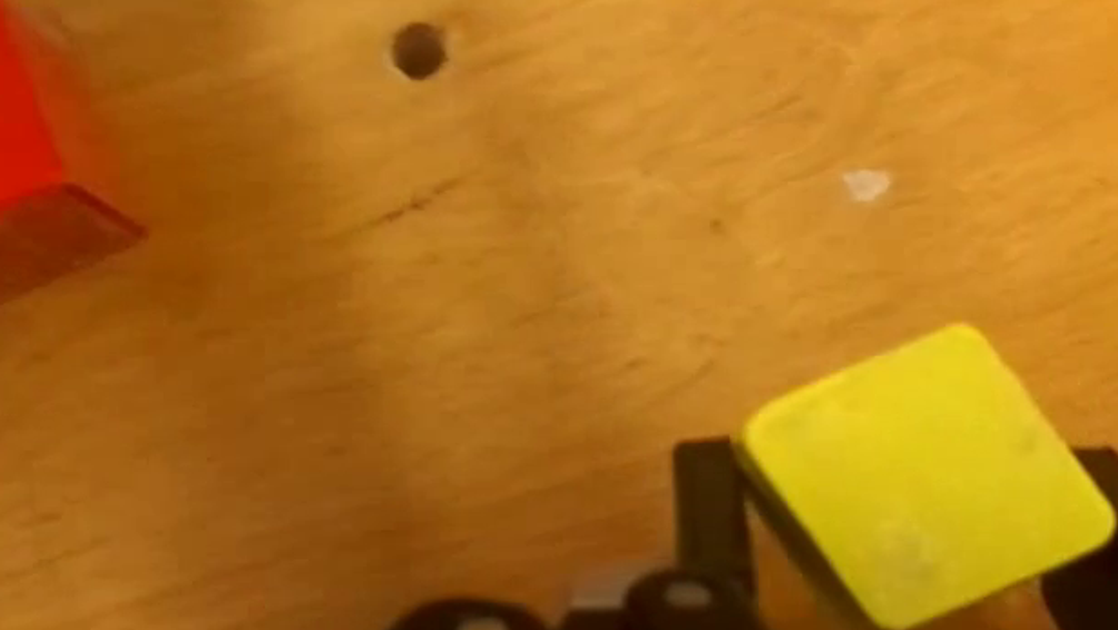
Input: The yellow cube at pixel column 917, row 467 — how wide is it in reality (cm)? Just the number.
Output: 3.1
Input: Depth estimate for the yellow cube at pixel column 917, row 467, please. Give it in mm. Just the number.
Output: 155
